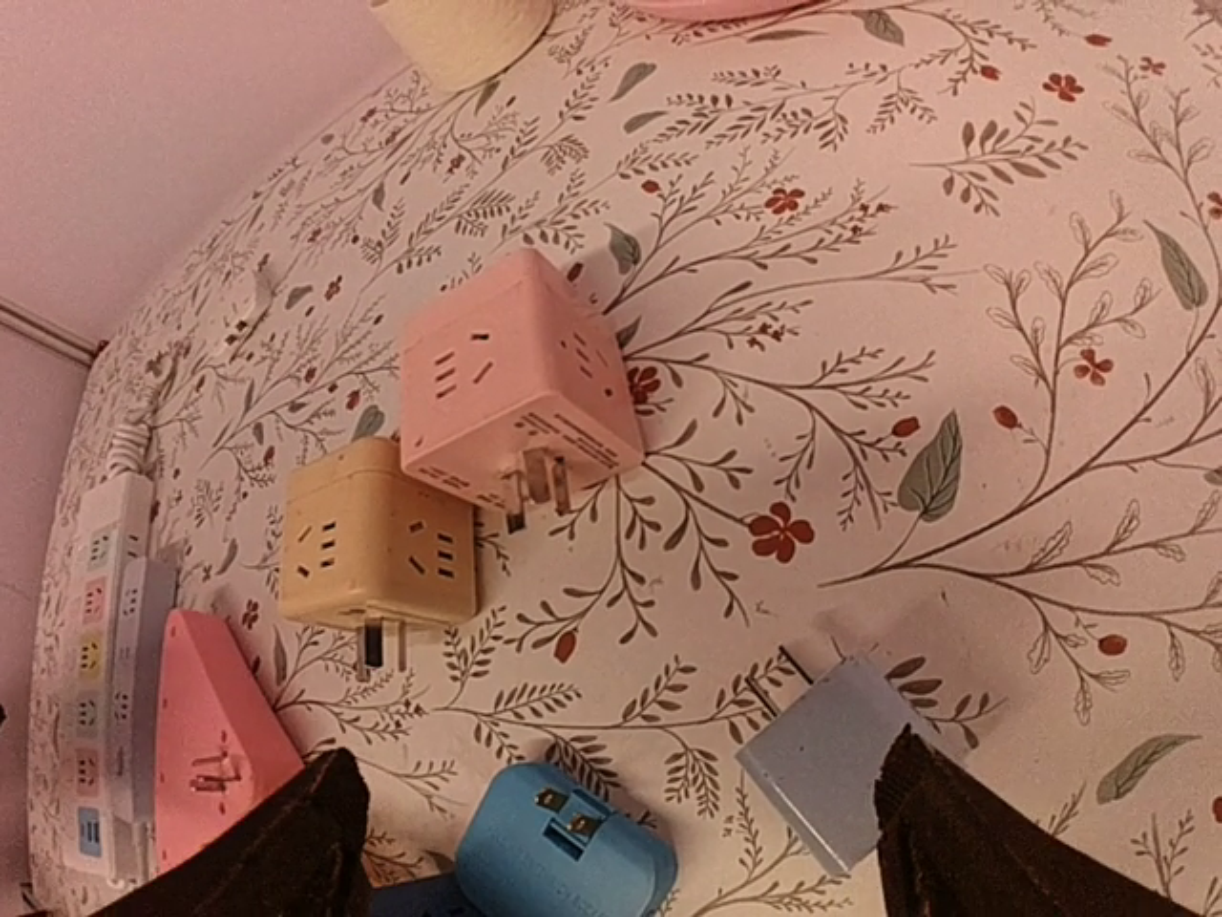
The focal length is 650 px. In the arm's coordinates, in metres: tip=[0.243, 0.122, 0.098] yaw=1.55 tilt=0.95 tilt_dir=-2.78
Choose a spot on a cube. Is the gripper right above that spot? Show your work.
Cube: at (516, 381)
Where the gripper would land: (762, 757)
Error right in the image ≈ -0.046 m
Error up in the image ≈ 0.101 m
Image right, in the arm's axes = (cos(yaw), sin(yaw)) = (cos(1.55), sin(1.55)) = (0.021, 1.000)
Image up, in the arm's axes = (-sin(yaw), cos(yaw)) = (-1.000, 0.021)
Move = error right × image right + error up × image up = -0.046 × (0.021, 1.000) + 0.101 × (-1.000, 0.021) = (-0.102, -0.044) m
Goal = tip + move = (0.243, 0.122) + (-0.102, -0.044) = (0.141, 0.078) m
Length of the move = √((-0.102)² + (-0.044)²) = 0.111 m
Lined up (within 0.02 m)? 0.111 ≥ 0.02, so no
